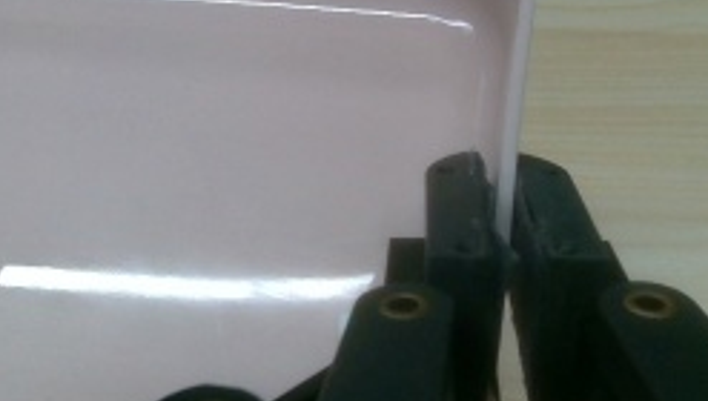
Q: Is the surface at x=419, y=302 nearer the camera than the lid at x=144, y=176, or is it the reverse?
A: the surface at x=419, y=302
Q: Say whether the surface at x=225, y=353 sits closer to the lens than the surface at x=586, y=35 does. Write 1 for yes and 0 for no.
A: 1
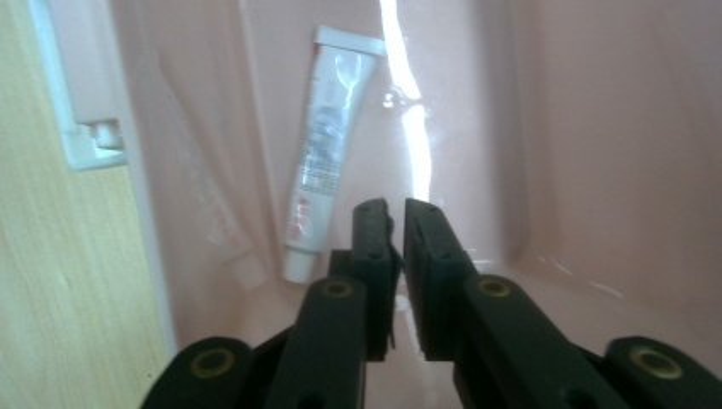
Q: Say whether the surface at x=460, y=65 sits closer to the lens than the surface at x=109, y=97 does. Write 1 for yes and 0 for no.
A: 0
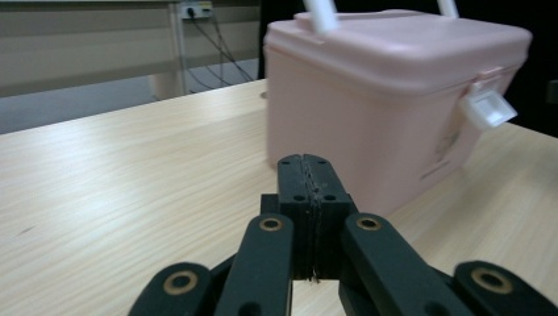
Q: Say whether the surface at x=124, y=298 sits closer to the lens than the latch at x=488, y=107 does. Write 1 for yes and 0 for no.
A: 1
